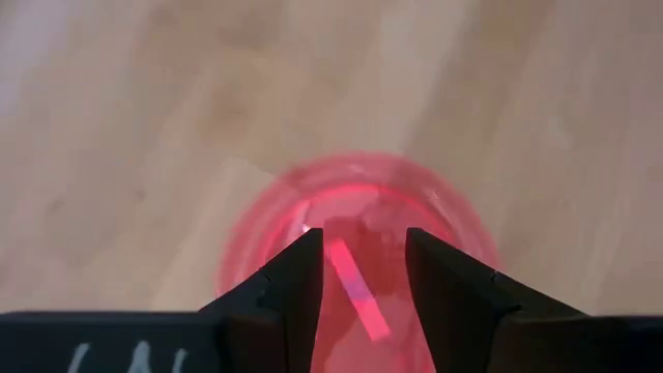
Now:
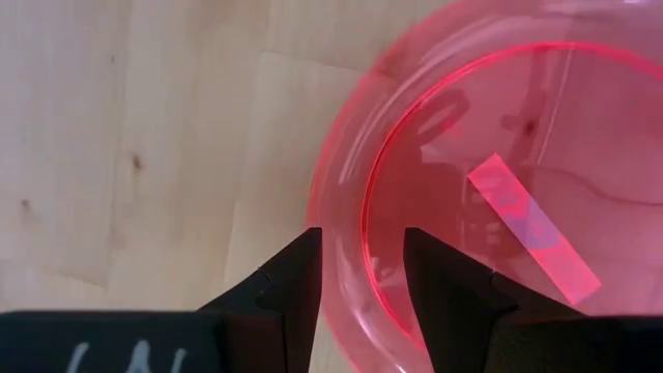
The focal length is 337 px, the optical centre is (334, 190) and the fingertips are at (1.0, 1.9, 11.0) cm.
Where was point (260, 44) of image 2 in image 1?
[233, 151]
